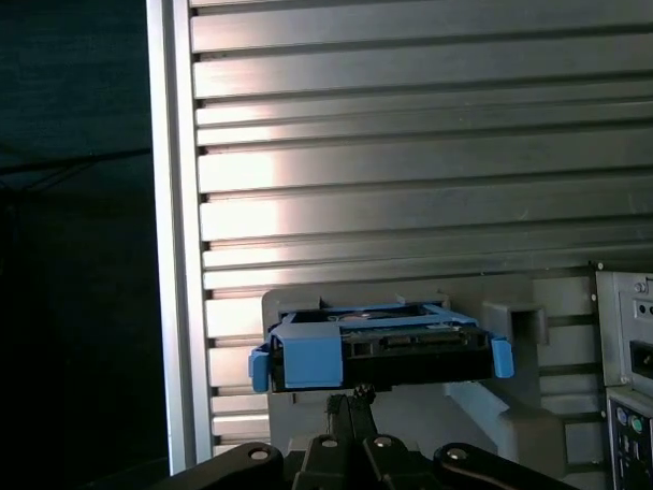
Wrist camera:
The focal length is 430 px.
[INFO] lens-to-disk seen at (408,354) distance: 192 millimetres.
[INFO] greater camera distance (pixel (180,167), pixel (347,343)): Pixel (180,167).
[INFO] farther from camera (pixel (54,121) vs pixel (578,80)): Pixel (54,121).
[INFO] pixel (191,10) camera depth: 353 millimetres.
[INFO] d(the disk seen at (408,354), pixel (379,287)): 151 millimetres.
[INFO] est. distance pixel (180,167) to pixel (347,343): 232 millimetres.
